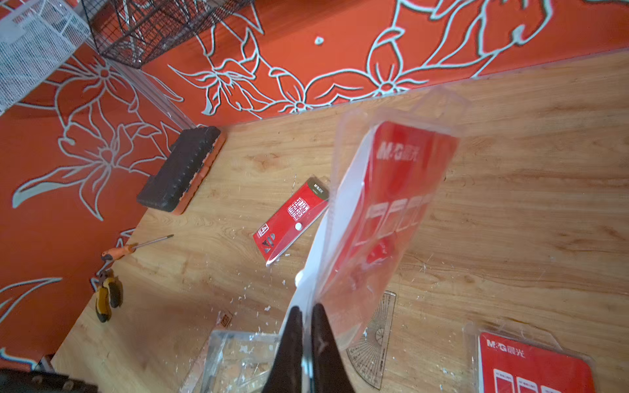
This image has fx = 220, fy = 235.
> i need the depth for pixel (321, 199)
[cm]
~42cm
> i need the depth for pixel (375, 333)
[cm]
~28cm
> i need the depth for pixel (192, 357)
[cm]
~37cm
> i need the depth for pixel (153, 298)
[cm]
~49cm
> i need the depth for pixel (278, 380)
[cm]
~6cm
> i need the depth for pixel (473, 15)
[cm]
~35cm
